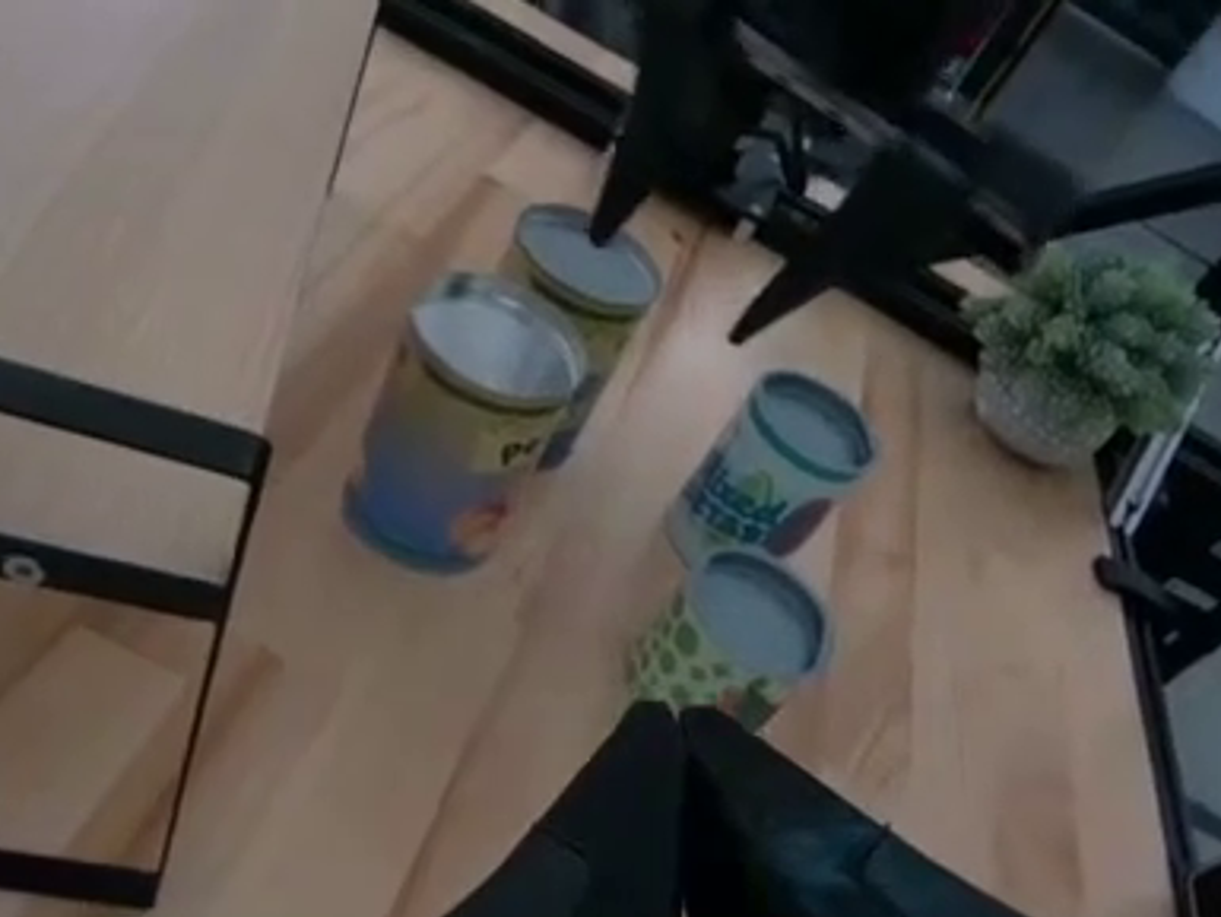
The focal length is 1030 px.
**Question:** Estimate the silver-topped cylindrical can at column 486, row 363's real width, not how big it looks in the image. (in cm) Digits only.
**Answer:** 6

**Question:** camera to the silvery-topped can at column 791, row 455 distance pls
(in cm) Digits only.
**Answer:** 44

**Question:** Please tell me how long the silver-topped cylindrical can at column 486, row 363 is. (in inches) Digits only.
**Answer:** 5

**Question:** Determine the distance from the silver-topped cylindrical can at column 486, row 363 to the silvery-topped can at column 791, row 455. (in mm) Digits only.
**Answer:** 145

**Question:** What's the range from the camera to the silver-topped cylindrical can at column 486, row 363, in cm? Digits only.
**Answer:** 36

